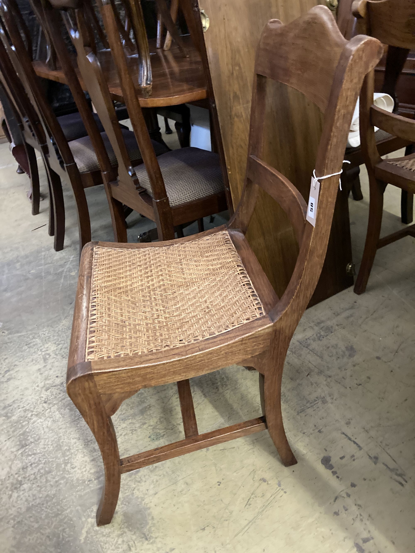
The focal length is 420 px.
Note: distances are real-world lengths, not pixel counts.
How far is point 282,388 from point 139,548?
23.3 inches

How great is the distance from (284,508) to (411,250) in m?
1.25

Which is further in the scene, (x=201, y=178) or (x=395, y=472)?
(x=201, y=178)

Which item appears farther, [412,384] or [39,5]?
[39,5]

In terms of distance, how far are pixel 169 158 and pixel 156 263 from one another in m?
0.63

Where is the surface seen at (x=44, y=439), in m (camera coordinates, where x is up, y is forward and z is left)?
(-0.51, 1.31, 0.51)

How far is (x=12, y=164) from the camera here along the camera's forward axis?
12.5 feet

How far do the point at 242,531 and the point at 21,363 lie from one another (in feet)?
3.43

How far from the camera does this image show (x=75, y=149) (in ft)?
6.66

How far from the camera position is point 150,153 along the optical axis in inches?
50.2

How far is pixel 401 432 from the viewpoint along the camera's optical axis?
1148 mm

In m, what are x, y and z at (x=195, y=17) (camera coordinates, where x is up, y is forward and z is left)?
(0.70, 1.14, 0.03)

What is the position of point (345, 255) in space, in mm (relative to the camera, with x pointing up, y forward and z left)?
(82, 1626, -531)

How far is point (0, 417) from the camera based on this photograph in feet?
4.63

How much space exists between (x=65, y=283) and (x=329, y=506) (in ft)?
5.00

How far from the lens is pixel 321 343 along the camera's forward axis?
1472 mm

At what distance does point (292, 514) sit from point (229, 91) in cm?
112

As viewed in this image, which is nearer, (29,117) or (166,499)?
(166,499)

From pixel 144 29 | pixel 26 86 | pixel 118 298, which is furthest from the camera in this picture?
pixel 26 86

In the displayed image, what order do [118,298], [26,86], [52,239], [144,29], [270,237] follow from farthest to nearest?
[52,239] > [26,86] > [270,237] > [144,29] > [118,298]

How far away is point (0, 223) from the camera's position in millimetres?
2770

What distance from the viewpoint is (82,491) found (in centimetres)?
115

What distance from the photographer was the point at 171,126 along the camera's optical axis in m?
4.18
